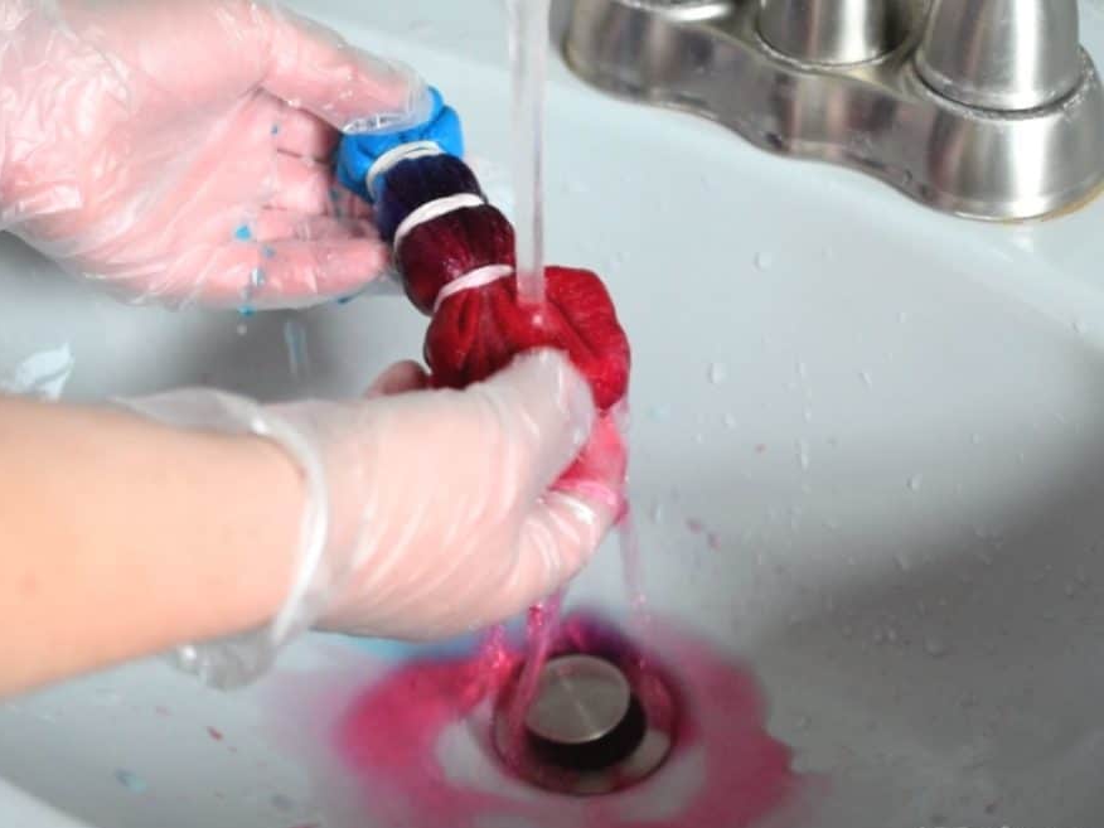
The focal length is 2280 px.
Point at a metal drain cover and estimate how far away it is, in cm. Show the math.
Location: (586, 727)
Edges: (494, 737), (677, 715)
Size in the image = sqrt((677 - 494)^2 + (737 - 715)^2) = 184 px
Real size ≈ 6.0 cm
Distance = focal length * real size / size in the image = 2280 * 6.0 / 184 = 74.3 cm
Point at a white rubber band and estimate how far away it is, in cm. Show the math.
Location: (435, 213)
Edges: (392, 243), (479, 195)
Size in the image = sqrt((479 - 392)^2 + (243 - 195)^2) = 99 px
Real size ≈ 3.0 cm
Distance = focal length * real size / size in the image = 2280 * 3.0 / 99 = 69.1 cm
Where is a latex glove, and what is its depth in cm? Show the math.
Location: (422, 502)
Edges: (183, 649), (620, 455)
Size in the image = sqrt((620 - 183)^2 + (649 - 455)^2) = 478 px
Real size ≈ 12.3 cm
Distance = focal length * real size / size in the image = 2280 * 12.3 / 478 = 58.7 cm
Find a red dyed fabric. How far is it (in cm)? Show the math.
Location: (523, 328)
Edges: (427, 330), (624, 333)
Size in the image = sqrt((624 - 427)^2 + (333 - 330)^2) = 197 px
Real size ≈ 5.6 cm
Distance = focal length * real size / size in the image = 2280 * 5.6 / 197 = 64.8 cm
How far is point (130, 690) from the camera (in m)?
0.722
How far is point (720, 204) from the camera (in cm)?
73.9
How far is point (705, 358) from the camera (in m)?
0.761
